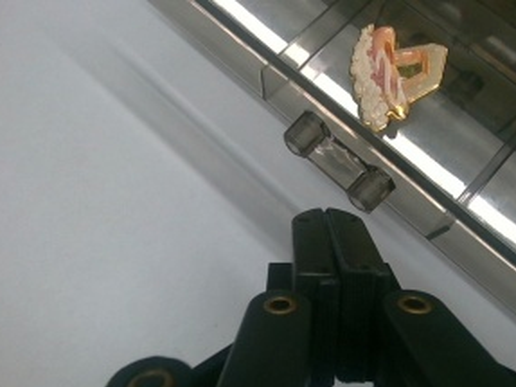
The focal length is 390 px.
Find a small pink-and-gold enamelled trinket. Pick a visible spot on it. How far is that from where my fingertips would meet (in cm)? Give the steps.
Where the fingertips would meet: at (312, 238), depth ≈ 11.2 cm
Small pink-and-gold enamelled trinket: at (398, 76), depth ≈ 13.0 cm
Ahead = object depth - fingertip depth = 13.0 - 11.2 = 1.8 cm
Right of the fingertips ≈ 3.0 cm
Down from the fingertips ≈ -5.3 cm
Total distance = √(ahead² + right² + down²) = √(1.8² + 3.0² + (-5.3)²) = 6.4 cm
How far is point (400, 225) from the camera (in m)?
0.156
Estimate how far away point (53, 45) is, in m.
0.172
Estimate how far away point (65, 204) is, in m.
0.151
